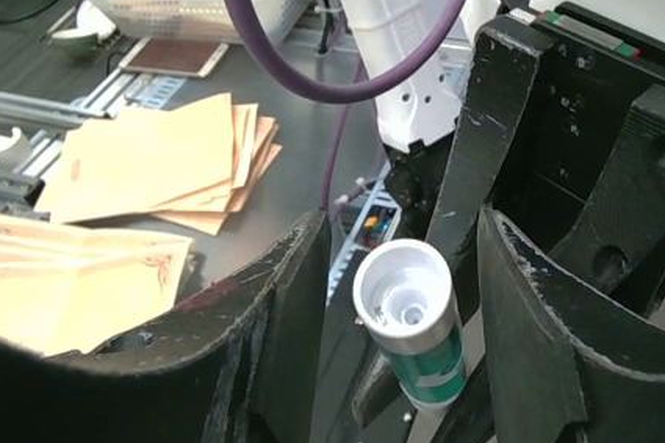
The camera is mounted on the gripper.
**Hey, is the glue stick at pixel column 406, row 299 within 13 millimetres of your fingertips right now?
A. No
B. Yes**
A.

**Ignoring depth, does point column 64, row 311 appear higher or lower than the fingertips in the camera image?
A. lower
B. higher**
A.

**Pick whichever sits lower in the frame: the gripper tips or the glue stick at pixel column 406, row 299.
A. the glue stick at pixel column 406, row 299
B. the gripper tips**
A.

